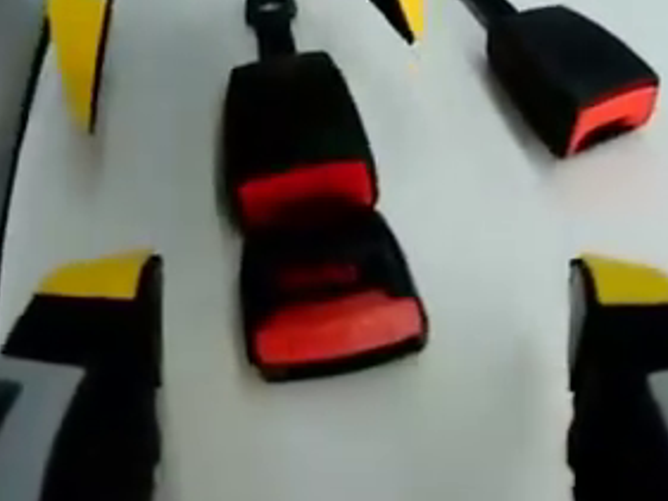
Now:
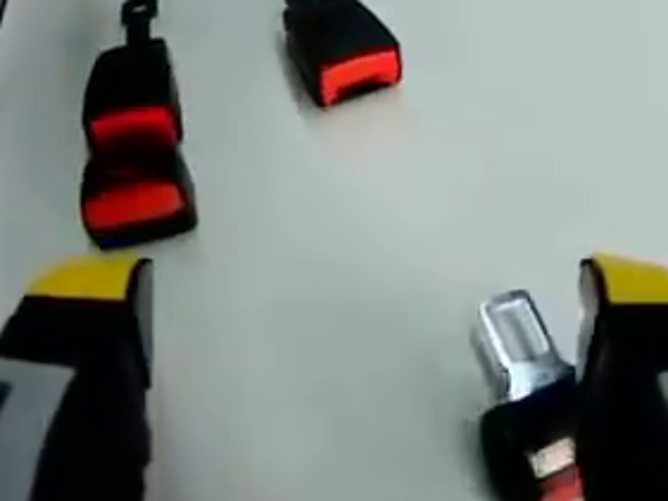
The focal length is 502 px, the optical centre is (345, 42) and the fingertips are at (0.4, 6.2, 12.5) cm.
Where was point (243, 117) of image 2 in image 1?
[454, 170]
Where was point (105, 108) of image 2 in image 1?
[263, 159]
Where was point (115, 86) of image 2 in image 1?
[267, 127]
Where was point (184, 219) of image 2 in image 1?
[412, 344]
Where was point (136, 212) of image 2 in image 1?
[347, 342]
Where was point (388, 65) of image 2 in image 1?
[642, 104]
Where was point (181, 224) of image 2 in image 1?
[407, 348]
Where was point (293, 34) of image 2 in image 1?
[504, 57]
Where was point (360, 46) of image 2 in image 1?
[612, 81]
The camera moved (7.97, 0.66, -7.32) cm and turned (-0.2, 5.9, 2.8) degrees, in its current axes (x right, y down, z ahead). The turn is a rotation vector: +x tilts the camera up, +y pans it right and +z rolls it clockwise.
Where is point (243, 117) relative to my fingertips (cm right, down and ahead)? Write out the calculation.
Match in image 1: (454, 170)
Lens distortion: small
Corrected for the turn = (454, 170) rotated by (0.2, -5.9, -2.8) degrees = (407, 162)
Shift in x = 407 - 243 = 164 px
Pixels from centre = 407 - 345 = 62 px
Depth = (focal length × move right - pixels from centre × move ahead) / shift = (502 × 7.97 - 62 × (-7.32)) / 164 = (4000.94 - (-453.84)) / 164 = 4454.78 / 164 = 27.2 cm
Right of the camera ≈ -5.6 cm
Down from the camera ≈ 4.2 cm
From the fingertips = (right, down, depth) - fingertips = (-5.6, 4.2, 27.2) - (0.4, 6.2, 12.5) = (-6.0, -2.0, 14.7) cm
Between the fingers? no
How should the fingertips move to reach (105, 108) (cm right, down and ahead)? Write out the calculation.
Match in image 1: (263, 159)
Lens distortion: too large to triangulate
Depth by eye ≈ 22.7 cm
Right of the camera ≈ -11.9 cm
Down from the camera ≈ 3.3 cm
From the fingertips = (right, down, depth) - fingertips = (-11.9, 3.3, 22.7) - (0.4, 6.2, 12.5) = (-12.3, -2.9, 10.2) cm
Between the fingers? no
